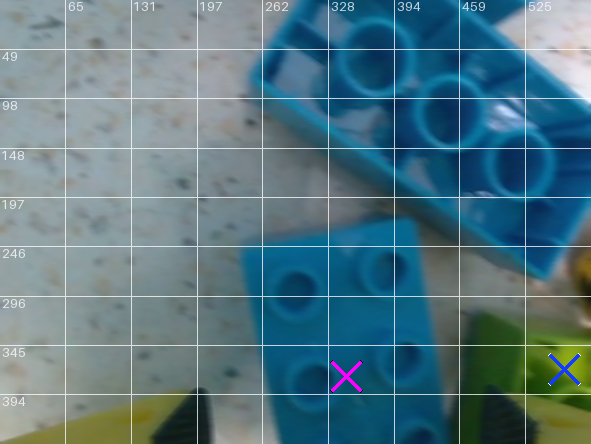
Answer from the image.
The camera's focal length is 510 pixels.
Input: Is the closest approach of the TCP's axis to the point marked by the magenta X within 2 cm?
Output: yes
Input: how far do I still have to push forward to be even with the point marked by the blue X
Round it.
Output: 1 cm
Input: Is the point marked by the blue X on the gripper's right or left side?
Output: right
